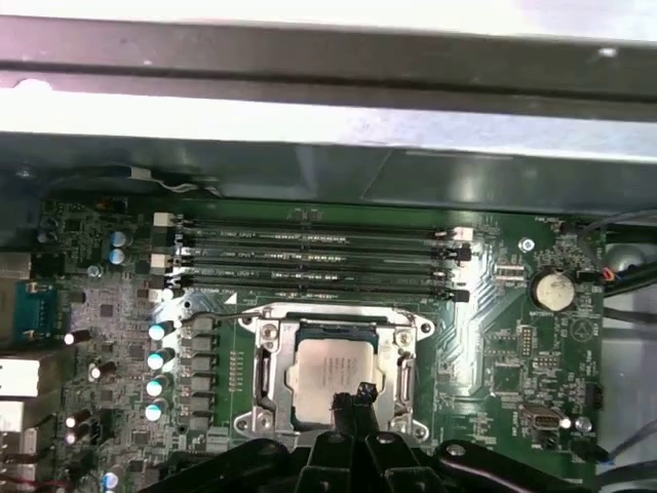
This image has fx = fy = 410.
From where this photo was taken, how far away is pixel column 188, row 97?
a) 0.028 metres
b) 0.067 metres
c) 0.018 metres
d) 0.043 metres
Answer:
b) 0.067 metres
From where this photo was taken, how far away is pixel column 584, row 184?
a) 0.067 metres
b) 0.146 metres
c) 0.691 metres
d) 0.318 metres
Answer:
b) 0.146 metres
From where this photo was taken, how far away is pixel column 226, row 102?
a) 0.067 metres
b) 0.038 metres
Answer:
a) 0.067 metres
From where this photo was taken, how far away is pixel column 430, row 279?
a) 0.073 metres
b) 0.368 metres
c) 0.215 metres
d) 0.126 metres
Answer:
c) 0.215 metres
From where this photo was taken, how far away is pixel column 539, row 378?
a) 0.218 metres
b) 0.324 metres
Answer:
a) 0.218 metres
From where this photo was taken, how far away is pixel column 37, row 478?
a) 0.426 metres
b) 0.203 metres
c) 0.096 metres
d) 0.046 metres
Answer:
b) 0.203 metres
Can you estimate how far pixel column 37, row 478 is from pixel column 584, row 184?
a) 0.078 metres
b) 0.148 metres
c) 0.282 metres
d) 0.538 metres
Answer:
c) 0.282 metres
